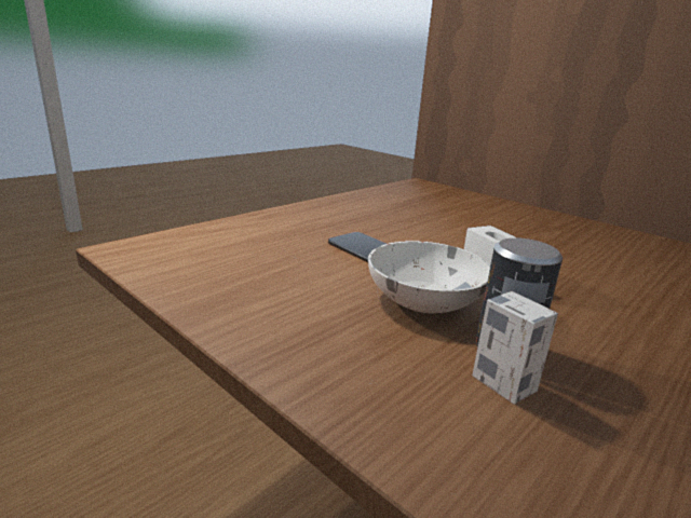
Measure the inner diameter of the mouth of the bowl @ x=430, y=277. 15.3 cm
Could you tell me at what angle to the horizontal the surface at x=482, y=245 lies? 90 deg
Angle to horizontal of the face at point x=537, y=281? 90 deg
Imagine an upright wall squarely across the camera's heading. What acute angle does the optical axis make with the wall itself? 67 deg
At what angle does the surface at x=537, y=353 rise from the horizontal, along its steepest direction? 90 deg
